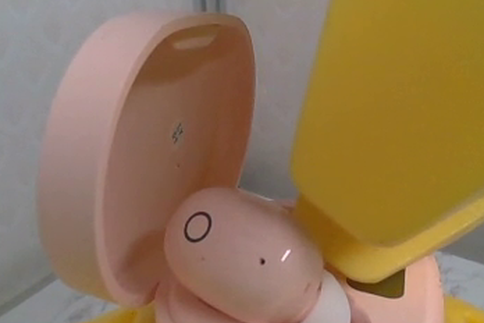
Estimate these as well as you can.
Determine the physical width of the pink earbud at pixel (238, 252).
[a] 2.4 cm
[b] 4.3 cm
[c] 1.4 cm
[c] 1.4 cm
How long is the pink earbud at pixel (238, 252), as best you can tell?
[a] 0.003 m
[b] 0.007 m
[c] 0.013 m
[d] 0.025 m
[d] 0.025 m
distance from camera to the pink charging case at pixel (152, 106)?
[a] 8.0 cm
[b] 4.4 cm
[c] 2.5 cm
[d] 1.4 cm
[a] 8.0 cm
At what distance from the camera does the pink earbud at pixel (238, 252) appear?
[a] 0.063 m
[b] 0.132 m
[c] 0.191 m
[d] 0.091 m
[a] 0.063 m
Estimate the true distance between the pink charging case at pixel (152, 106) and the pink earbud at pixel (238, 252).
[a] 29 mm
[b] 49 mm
[a] 29 mm
